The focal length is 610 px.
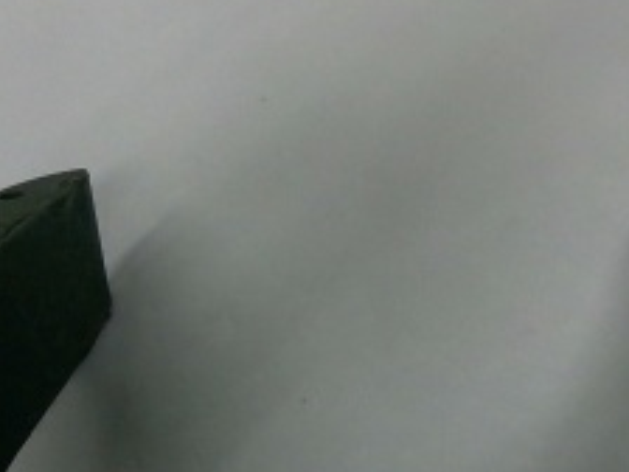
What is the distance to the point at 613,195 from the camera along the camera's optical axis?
0.124 metres

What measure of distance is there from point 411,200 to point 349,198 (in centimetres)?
1.3

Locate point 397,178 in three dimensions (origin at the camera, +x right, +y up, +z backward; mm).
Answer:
(18, 12, -128)

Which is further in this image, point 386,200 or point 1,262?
point 386,200

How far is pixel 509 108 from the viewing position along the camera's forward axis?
132 mm

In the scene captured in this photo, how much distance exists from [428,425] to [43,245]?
0.071 metres

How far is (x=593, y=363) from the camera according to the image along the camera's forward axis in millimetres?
112

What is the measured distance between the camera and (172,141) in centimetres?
13.4

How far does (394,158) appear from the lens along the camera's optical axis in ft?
0.426

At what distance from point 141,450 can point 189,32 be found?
93mm

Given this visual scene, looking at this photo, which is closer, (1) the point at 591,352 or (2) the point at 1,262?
(2) the point at 1,262

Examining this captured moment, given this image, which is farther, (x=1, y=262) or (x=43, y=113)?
(x=43, y=113)

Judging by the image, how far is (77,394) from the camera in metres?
0.101

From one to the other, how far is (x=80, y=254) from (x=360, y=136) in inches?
2.53

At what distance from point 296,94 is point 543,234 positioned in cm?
6.2

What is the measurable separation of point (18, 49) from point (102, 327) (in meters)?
0.083

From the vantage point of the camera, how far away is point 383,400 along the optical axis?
11.3cm

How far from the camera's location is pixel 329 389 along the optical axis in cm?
11.5

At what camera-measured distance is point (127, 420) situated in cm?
11.5

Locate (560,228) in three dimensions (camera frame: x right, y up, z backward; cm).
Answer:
(5.1, 0.1, -12.2)

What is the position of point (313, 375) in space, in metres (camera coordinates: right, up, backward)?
(0.000, -0.026, -0.116)
